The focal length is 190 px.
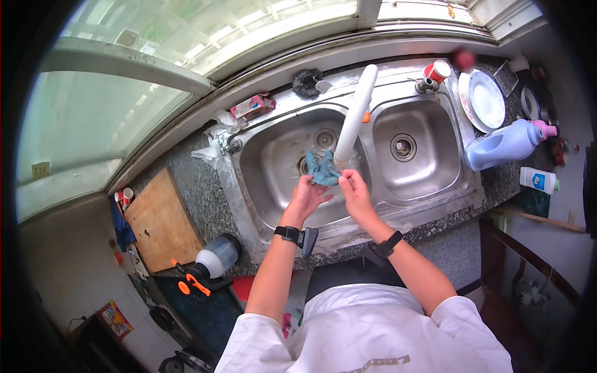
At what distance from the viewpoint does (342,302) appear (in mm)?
434

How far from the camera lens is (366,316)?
31.5 cm

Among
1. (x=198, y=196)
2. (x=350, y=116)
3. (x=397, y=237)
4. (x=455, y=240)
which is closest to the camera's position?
(x=350, y=116)

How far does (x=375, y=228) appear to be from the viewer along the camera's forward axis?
0.389 metres

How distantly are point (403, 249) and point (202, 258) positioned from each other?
0.552 metres

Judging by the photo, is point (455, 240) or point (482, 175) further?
point (455, 240)

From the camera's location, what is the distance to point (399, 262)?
36.5cm

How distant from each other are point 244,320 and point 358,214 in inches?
12.58

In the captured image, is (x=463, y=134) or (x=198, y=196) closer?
(x=463, y=134)

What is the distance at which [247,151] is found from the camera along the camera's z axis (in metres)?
0.619

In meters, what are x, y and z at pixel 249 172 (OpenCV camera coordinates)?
(-0.201, -0.064, 0.637)

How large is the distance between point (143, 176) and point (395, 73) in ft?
3.593

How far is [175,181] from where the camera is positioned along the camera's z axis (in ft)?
2.081

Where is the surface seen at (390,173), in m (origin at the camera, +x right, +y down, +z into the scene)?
(0.308, -0.067, 0.667)

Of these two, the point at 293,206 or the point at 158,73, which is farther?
the point at 293,206

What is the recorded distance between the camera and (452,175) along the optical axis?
522mm

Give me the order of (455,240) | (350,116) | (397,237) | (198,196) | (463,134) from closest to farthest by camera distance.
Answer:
(350,116), (397,237), (463,134), (198,196), (455,240)

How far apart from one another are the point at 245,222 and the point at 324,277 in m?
0.337

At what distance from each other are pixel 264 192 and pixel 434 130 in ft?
2.261

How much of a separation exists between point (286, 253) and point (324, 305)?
0.664 feet

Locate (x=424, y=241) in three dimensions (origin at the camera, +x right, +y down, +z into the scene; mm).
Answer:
(893, 389, 1238)

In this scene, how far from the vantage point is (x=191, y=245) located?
0.664m

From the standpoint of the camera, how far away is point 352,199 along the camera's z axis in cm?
40.5
